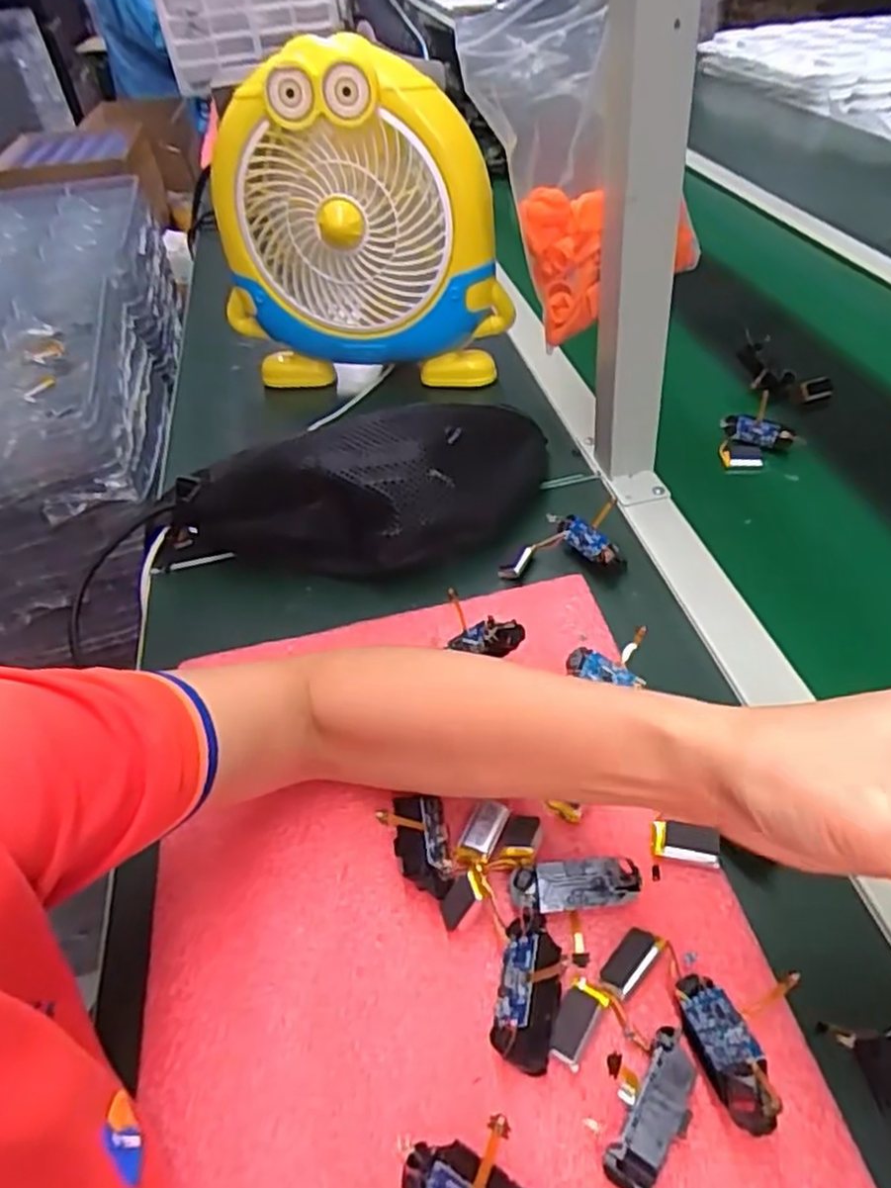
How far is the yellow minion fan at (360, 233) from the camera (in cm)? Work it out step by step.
Edges: (334, 33), (334, 383)
Actual size ≈ 31.1 cm
Size in the image = 383 - 33 = 350 px
Focal length ≈ 740 px
Depth = focal length * actual size / size in the image = 740 * 31.1 / 350 = 65.8 cm
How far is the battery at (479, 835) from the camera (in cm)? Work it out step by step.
Edges: (496, 801), (468, 861)
Actual size ≈ 3.2 cm
Size in the image = sqrt((496 - 468)^2 + (861 - 801)^2) = 66 px
Depth = focal length * actual size / size in the image = 740 * 3.2 / 66 = 35.9 cm
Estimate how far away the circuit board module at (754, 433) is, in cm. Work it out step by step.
Edges: (721, 424), (793, 443)
Actual size ≈ 6.2 cm
Size in the image = sqrt((793 - 721)^2 + (443 - 424)^2) = 74 px
Depth = focal length * actual size / size in the image = 740 * 6.2 / 74 = 62.0 cm
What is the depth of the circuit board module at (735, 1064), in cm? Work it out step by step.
Edges: (684, 975), (771, 1133)
Actual size ≈ 6.7 cm
Size in the image = sqrt((771 - 684)^2 + (1133 - 975)^2) = 180 px
Depth = focal length * actual size / size in the image = 740 * 6.7 / 180 = 27.5 cm
